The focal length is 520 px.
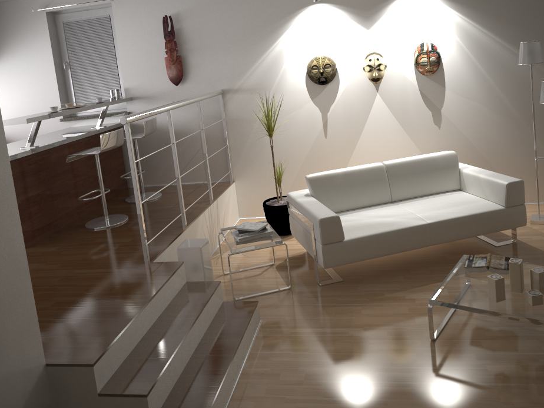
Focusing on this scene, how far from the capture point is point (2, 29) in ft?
19.4

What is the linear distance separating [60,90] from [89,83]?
35 centimetres

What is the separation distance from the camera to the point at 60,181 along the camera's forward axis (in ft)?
15.9

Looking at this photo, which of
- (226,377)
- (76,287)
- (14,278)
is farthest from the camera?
(76,287)

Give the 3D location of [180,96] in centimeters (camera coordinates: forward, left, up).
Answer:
(573, 104, 121)

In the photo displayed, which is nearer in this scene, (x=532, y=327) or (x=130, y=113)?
(x=532, y=327)

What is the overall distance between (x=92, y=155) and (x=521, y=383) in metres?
4.29

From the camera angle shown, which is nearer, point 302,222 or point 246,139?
point 302,222

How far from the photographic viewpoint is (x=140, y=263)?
375 cm

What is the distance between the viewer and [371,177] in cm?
457

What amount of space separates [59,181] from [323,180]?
244 cm

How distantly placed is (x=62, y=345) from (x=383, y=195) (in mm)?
2861

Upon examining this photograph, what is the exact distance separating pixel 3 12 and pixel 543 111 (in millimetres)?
6110

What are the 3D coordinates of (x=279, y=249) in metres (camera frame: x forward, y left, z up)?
(4.97, -0.07, -0.42)

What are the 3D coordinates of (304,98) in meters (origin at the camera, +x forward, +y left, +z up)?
(5.48, -0.35, 1.14)

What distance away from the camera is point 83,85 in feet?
19.9

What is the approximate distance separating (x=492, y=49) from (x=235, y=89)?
2699 mm

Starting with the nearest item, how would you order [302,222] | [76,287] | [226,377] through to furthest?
[226,377], [76,287], [302,222]

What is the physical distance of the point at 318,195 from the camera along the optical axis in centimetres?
447

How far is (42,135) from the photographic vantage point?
546 centimetres

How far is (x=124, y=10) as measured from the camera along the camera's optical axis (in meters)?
5.57

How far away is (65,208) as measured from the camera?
4.90 meters
